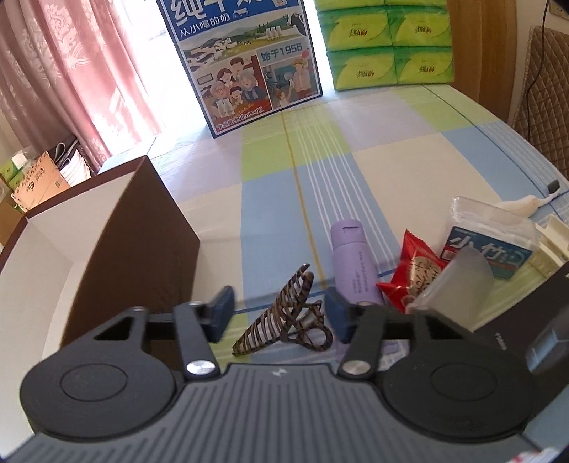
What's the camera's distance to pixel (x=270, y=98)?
~434 millimeters

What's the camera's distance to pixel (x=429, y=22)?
~324 millimeters

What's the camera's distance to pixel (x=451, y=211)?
~170 millimeters

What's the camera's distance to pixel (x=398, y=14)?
~330 millimeters

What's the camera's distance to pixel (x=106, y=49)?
~890 millimeters

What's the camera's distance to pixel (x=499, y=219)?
~151 millimeters

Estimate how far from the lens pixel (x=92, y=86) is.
~1010 millimeters

